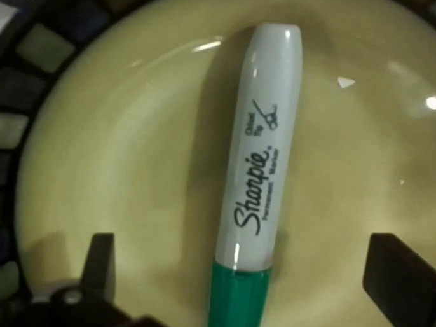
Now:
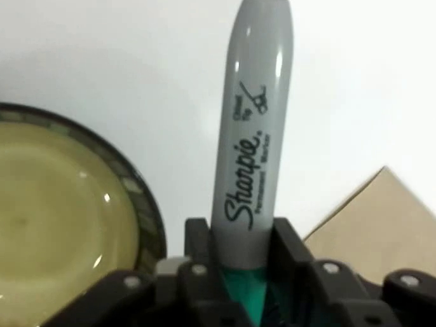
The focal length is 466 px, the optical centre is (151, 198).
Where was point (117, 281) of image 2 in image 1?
on the gripper
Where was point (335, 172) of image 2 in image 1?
out of view
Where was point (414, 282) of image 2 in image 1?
on the gripper
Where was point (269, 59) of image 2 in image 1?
moved
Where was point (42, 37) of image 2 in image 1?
out of view
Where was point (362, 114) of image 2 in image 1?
out of view
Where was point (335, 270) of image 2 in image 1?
on the gripper
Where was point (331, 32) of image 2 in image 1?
out of view
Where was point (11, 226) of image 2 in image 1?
hidden
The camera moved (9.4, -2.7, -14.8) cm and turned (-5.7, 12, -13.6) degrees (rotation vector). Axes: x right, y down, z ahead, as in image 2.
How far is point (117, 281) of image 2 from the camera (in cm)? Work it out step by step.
Same point in image 1: it moves with the camera, so can't triangulate
Estimated depth ≈ 11.9 cm
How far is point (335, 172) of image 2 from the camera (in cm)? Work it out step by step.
Same point in image 1: out of view, so can't triangulate
Estimated depth ≈ 34.3 cm
